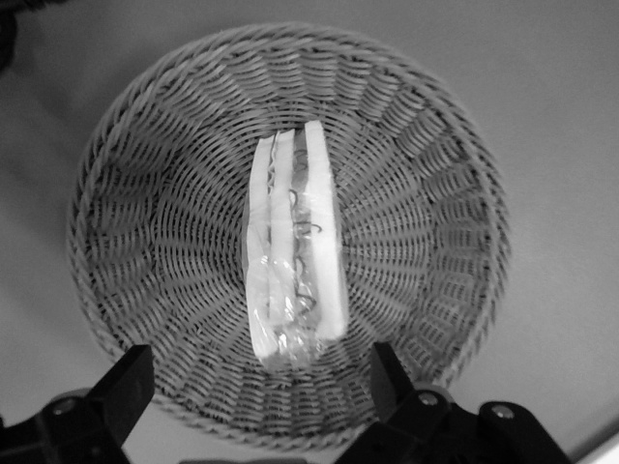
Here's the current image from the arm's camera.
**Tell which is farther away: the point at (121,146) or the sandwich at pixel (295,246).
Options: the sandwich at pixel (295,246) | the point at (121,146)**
the point at (121,146)

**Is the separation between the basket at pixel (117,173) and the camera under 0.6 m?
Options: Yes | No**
Yes

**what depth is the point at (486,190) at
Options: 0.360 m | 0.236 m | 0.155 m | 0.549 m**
0.236 m

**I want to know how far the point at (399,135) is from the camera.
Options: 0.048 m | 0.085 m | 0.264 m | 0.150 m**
0.264 m

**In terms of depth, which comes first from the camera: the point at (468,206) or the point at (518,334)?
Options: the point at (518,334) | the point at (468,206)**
the point at (468,206)

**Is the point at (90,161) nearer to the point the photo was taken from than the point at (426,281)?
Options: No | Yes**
Yes

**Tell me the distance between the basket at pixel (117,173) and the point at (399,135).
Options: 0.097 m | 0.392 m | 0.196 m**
0.196 m

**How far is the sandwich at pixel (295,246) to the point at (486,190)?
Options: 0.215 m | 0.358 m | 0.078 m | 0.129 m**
0.129 m

